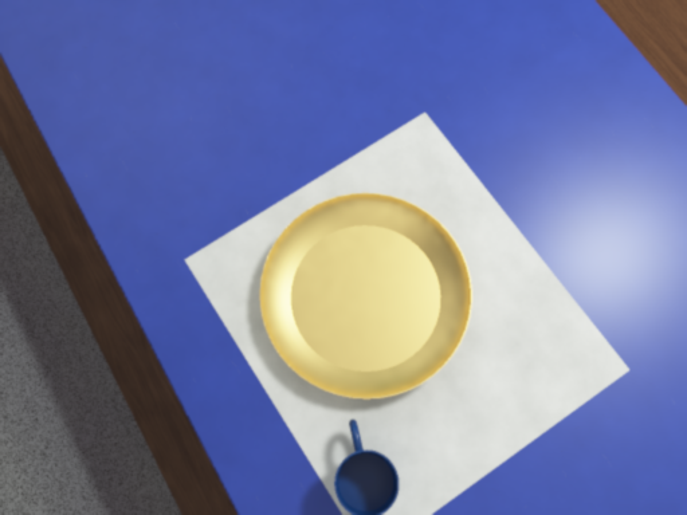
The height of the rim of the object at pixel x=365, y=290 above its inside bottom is 2.8 centimeters.
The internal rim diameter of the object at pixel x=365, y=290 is 27.0 centimeters.
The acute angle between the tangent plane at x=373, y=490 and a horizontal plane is 0 deg.
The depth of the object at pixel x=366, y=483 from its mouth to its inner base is 6.2 centimeters.
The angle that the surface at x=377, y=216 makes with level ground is 27 deg.
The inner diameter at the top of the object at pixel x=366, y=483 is 6.9 centimeters.
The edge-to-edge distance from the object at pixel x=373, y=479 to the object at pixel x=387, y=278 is 2.6 centimeters.
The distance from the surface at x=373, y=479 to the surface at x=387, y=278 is 25.6 centimeters.
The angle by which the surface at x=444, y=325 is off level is 26 deg.
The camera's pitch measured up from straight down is 17 deg.
